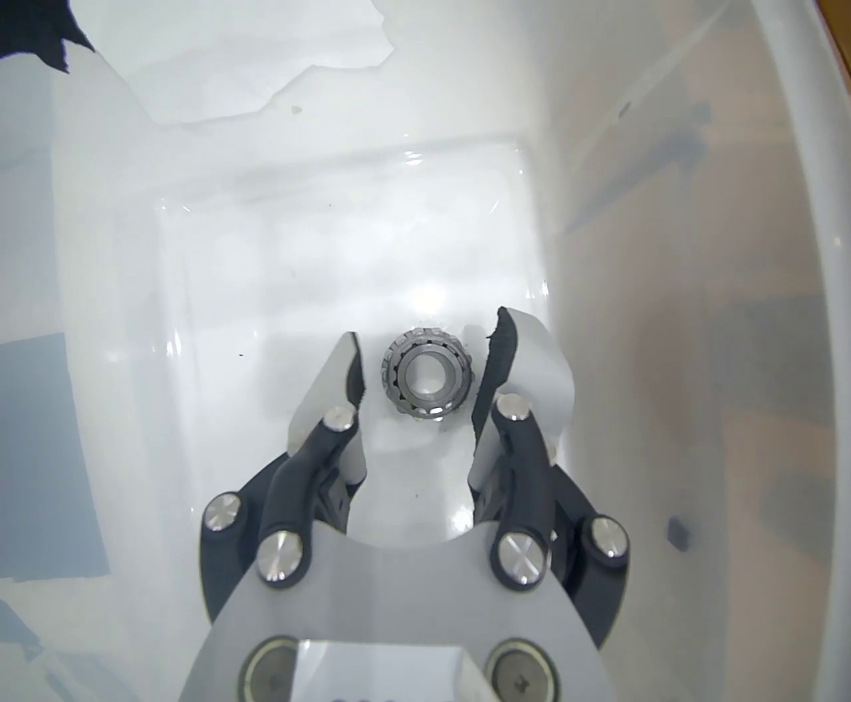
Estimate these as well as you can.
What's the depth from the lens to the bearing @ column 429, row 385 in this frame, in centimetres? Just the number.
13
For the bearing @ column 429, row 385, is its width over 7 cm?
No.
